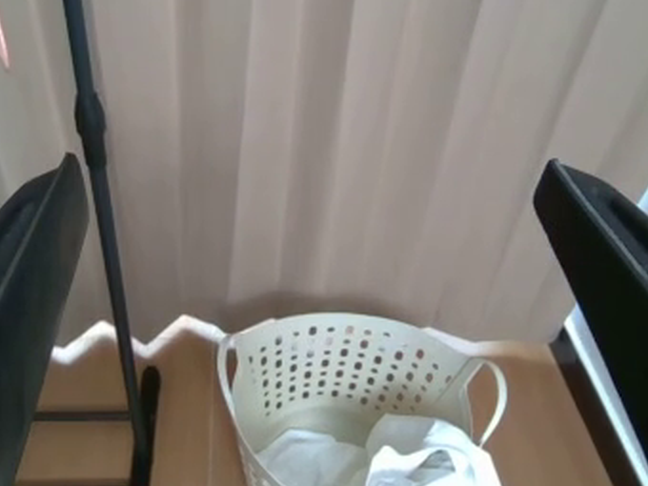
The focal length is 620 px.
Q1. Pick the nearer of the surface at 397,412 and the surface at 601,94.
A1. the surface at 601,94

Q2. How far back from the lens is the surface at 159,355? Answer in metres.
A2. 1.40 m

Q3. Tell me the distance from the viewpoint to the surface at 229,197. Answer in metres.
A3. 1.13 m

